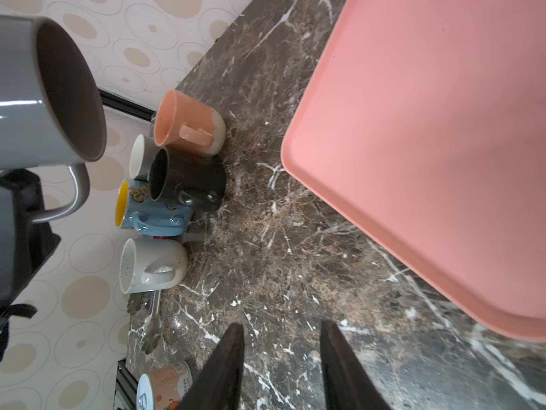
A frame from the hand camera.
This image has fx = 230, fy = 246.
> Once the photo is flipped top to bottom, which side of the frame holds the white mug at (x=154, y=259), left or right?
Left.
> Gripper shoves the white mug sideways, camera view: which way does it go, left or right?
Left.
